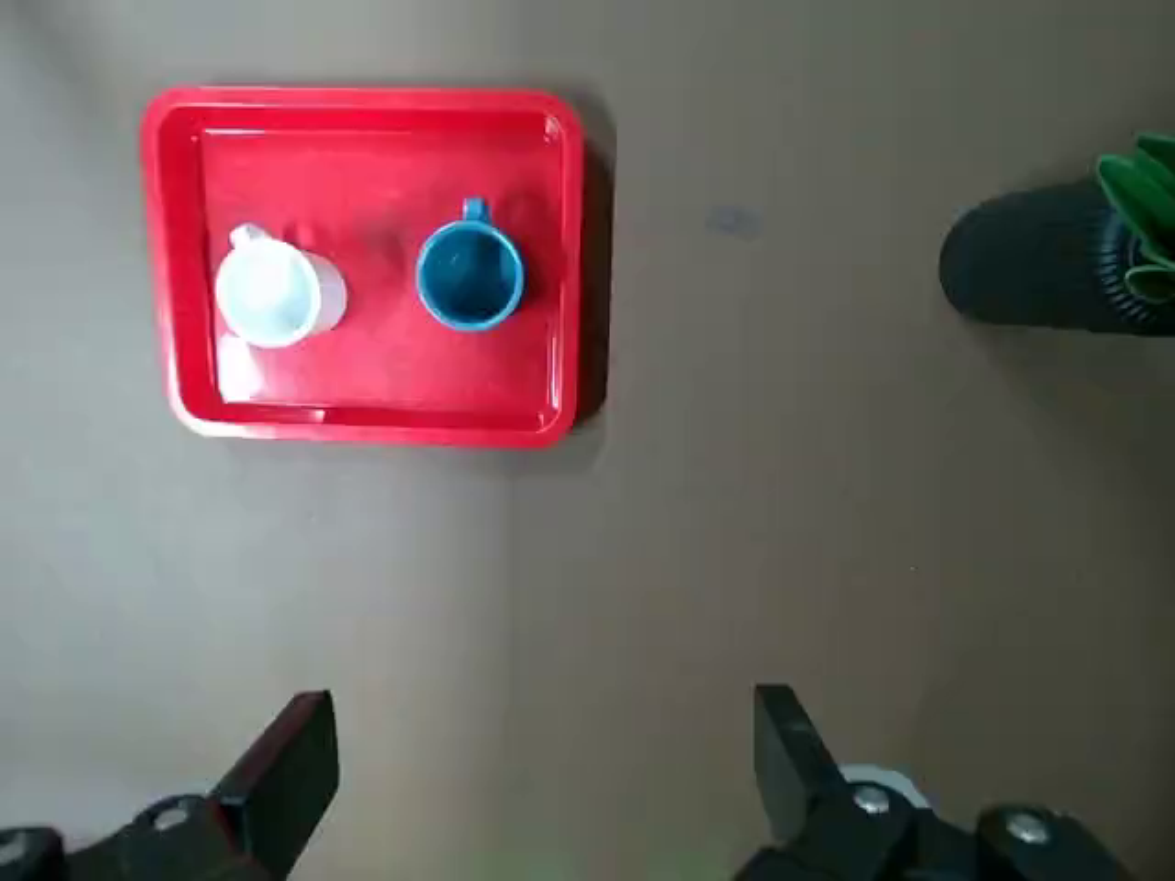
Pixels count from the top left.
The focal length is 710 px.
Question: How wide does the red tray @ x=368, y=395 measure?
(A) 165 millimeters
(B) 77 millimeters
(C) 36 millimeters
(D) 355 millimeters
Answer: D

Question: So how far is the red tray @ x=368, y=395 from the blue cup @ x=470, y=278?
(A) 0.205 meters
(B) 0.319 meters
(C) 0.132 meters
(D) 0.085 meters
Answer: C

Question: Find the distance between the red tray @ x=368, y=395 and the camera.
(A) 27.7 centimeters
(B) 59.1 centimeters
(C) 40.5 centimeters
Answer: B

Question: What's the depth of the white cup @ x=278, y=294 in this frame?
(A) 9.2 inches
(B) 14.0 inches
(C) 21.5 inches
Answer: C

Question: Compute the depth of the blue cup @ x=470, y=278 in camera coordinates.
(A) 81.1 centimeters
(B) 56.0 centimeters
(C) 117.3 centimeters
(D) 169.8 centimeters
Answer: B

